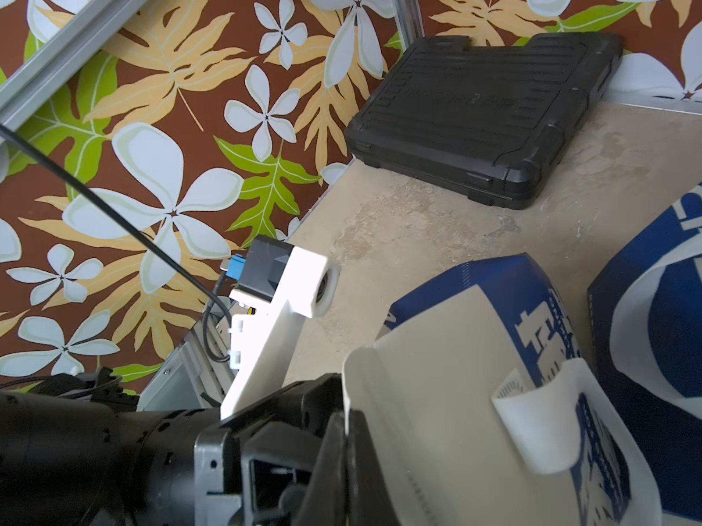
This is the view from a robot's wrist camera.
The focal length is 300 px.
black case (x, y) = x=485, y=117
the point at x=153, y=70 range from camera (inches) = 15.9
more remote of the point at x=212, y=198 and the point at x=15, y=455 = point at x=212, y=198
